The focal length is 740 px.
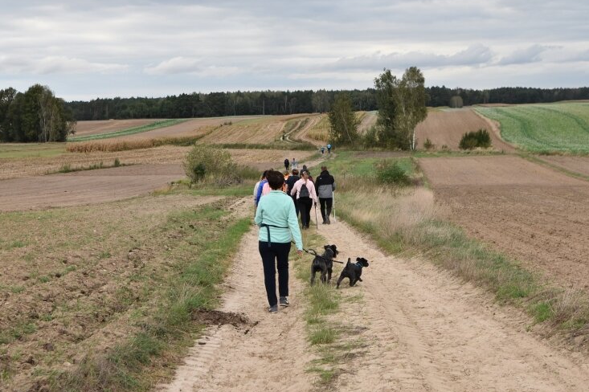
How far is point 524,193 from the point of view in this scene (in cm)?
3456

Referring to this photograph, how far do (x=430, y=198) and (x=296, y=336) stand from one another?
19.8 metres

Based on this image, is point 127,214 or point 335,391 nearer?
point 335,391

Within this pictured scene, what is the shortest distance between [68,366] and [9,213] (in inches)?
883

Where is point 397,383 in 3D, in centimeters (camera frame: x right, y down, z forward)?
(100, 183, 716)

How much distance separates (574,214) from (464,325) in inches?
646

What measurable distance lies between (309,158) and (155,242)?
168 feet

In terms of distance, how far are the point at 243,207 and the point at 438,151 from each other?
49009mm

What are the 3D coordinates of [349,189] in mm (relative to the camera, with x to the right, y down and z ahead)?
(2602, -320, 34543)

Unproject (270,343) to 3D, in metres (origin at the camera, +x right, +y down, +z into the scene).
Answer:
(-0.32, 1.96, 9.78)

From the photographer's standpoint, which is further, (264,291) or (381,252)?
(381,252)

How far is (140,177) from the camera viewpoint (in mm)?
55235

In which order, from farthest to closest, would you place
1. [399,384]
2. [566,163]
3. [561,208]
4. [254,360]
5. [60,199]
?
[566,163]
[60,199]
[561,208]
[254,360]
[399,384]

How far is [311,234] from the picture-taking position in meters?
20.2

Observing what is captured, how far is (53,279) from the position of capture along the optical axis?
1183cm

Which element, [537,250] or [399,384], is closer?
[399,384]

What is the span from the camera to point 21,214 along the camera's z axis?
2619 cm

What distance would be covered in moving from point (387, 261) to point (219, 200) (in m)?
16.8

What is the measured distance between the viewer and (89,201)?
3765 centimetres

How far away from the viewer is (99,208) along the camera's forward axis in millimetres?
29834

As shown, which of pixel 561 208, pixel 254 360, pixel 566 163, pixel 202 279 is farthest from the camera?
pixel 566 163

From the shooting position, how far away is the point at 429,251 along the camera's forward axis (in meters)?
15.8

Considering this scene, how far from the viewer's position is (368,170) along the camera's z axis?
48.6 meters
